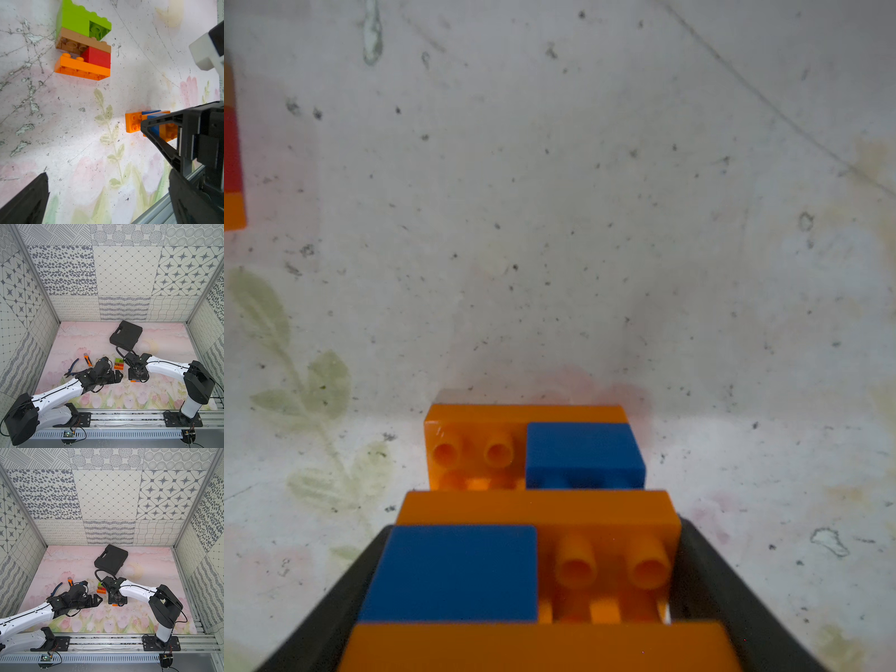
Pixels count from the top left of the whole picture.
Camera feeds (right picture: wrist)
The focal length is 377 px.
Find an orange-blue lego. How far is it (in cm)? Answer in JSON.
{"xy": [583, 454], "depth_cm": 10.4}
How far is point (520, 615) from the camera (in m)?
0.066
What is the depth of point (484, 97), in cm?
9.7
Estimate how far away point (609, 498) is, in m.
0.089
